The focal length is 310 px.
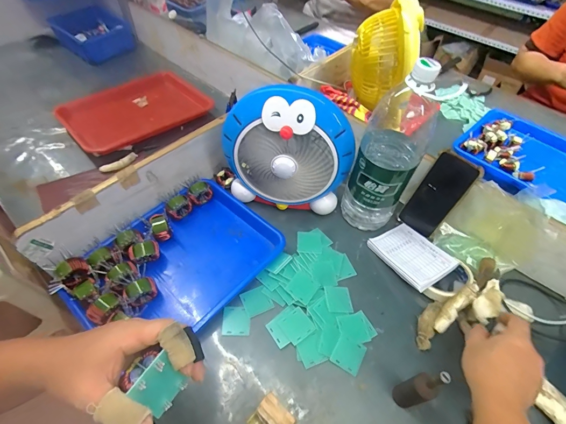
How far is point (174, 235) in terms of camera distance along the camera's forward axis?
1.953 ft

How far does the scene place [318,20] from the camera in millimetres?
1451

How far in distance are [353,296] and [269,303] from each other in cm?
14.7

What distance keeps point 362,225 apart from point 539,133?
0.559 m

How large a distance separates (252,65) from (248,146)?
458 millimetres

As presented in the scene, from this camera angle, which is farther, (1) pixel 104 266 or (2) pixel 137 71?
(2) pixel 137 71

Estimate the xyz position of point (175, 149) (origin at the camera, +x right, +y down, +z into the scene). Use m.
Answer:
(-0.201, -0.116, 0.580)

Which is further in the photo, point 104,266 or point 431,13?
point 431,13

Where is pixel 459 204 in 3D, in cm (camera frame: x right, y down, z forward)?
(32.1, -1.4, 56.4)

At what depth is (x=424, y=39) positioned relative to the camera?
2245 mm

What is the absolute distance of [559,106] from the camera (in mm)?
1076

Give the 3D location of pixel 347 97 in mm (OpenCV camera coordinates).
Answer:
(153, -271, 734)

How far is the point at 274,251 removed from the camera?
56.5cm

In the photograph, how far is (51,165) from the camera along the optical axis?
28.27 inches

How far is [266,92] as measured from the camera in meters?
0.489

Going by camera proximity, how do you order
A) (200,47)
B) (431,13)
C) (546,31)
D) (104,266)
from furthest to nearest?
1. (431,13)
2. (546,31)
3. (200,47)
4. (104,266)

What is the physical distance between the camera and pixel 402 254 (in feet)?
1.906

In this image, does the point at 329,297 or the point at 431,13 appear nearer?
the point at 329,297

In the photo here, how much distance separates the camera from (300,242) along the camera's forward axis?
599 millimetres

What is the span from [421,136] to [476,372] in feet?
2.373

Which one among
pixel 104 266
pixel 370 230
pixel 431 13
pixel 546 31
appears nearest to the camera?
pixel 104 266

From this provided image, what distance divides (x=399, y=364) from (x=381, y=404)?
6.6 cm

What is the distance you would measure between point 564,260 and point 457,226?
0.555ft
